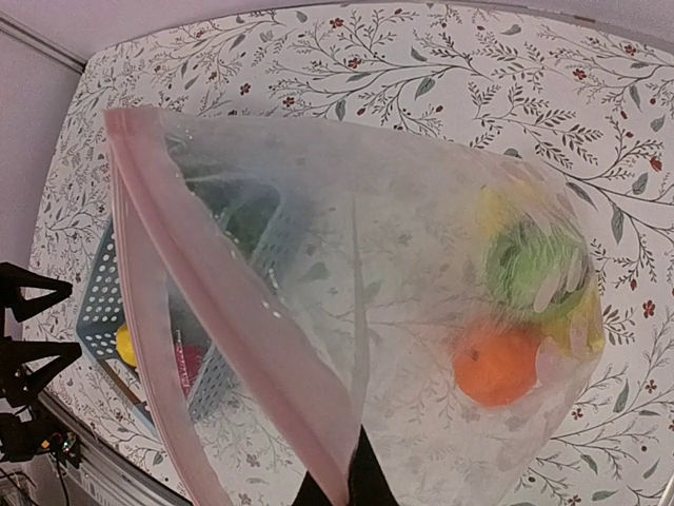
Along the viewing direction, how far away is the spot at pixel (441, 347)? Report lengths in cm. -> 31 centimetres.
Tell me if the spot at pixel (588, 387) is nearer to the camera than 10 centimetres. True or false? -> False.
What's the distance from my viewpoint to the spot at pixel (441, 166)? Report lengths in cm. -> 33 centimetres.
What's the z-distance of the spot at pixel (280, 479) from the camera? Report lengths in cm. -> 35 centimetres.
Is the spot at pixel (320, 52) at a shallower depth than the spot at pixel (72, 239)? True or false? -> True.
